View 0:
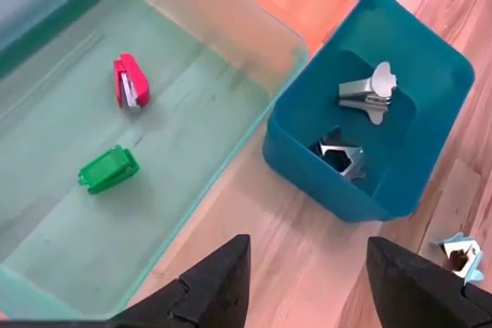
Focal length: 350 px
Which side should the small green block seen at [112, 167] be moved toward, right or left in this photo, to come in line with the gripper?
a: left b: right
b
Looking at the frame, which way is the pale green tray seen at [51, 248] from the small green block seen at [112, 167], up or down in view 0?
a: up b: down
b
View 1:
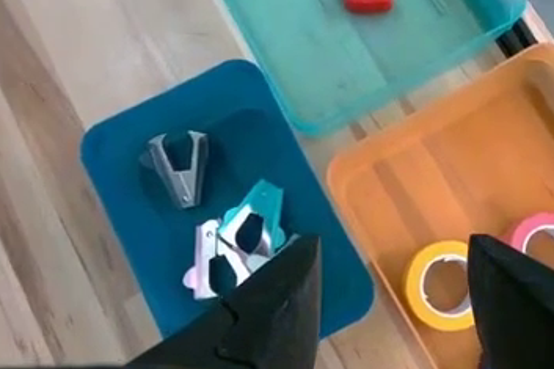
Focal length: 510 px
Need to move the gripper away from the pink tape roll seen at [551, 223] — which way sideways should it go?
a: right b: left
b
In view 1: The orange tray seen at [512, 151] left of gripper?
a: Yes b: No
b
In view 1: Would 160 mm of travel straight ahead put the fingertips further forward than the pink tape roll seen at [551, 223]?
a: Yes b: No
b
